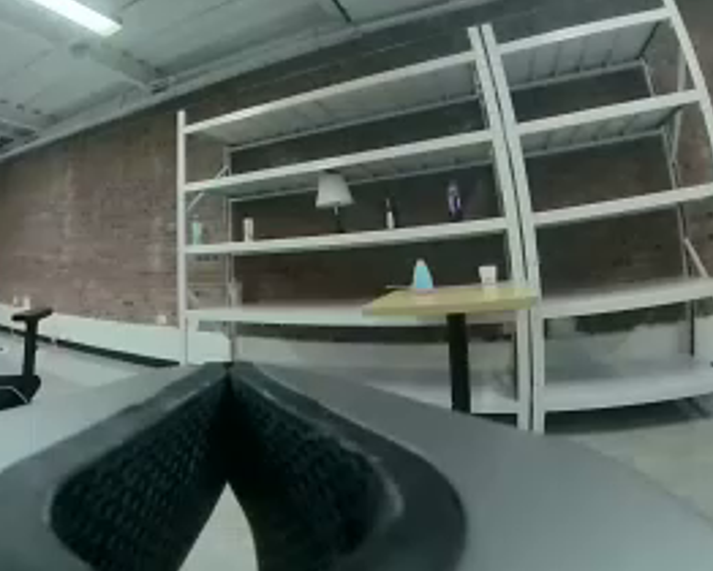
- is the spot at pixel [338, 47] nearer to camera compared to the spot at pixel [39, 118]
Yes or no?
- Yes
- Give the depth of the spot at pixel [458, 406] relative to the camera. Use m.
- Roughly 1.76 meters
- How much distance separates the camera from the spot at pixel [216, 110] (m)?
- Roughly 3.12 meters
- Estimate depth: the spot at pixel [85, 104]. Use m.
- Roughly 3.65 meters
